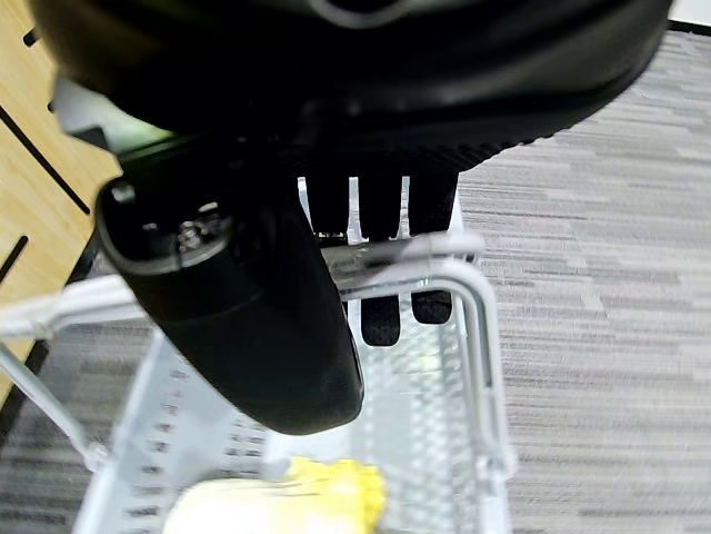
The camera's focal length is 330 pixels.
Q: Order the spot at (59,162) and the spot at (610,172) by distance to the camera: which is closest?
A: spot at (59,162)
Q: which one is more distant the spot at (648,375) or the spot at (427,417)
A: spot at (648,375)
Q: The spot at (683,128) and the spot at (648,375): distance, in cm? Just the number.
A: 99.1
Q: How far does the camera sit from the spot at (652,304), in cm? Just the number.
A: 72.1
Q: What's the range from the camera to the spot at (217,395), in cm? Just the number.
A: 31.2
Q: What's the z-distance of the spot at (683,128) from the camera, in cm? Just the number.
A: 109.7
